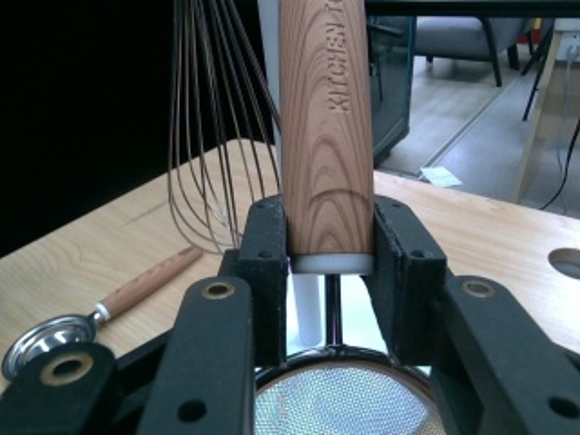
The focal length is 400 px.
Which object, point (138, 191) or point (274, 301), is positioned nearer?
point (274, 301)

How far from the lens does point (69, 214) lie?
1.182 metres

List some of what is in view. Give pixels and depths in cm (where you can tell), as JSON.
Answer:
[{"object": "whisk wires", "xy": [211, 136]}, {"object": "handle", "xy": [325, 136], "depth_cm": 9.5}]

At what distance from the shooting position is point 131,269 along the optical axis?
1.435 feet

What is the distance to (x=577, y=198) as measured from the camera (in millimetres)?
1638

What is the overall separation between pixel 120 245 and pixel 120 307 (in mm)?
124

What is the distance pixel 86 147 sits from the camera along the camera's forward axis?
1155 millimetres

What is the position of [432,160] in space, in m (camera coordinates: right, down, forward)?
(0.743, -0.298, 2.028)

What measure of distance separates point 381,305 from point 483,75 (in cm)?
364.0

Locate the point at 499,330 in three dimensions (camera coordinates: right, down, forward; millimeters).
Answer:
(33, 18, 60)

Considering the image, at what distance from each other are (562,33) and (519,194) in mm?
609

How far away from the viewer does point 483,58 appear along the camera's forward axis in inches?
110.12

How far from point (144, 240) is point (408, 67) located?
1950 millimetres

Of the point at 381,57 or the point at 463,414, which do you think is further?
the point at 381,57

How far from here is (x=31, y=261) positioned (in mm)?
467

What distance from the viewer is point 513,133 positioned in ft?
7.199

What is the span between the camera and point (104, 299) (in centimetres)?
37.0

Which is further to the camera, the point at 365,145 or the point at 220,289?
the point at 365,145
